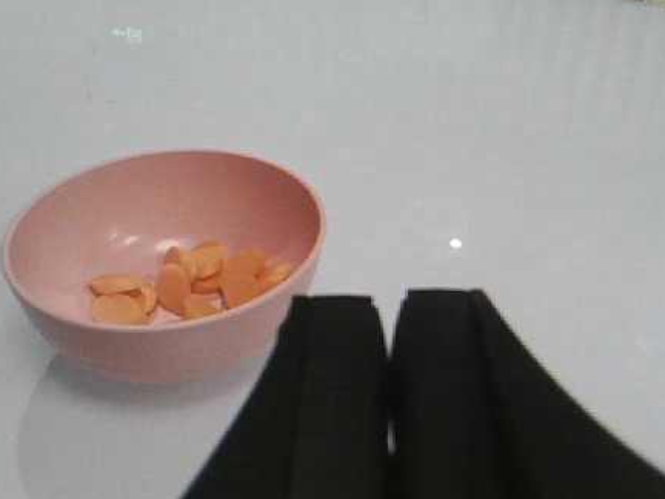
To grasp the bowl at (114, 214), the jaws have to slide left.
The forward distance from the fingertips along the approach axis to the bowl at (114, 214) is 241 mm.
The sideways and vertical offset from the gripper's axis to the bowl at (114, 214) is 132 mm left and 95 mm down.
